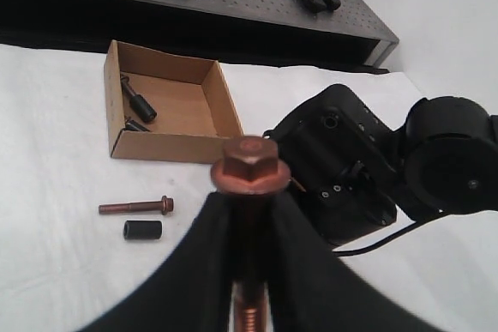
Find the true width of the cardboard box seen at (171, 148). Measure in mm. Digits only.
Answer: 158
Ranking the copper bolt seen at (249, 168) and the cardboard box seen at (171, 148) by distance from the camera, which comes out farther?
Answer: cardboard box
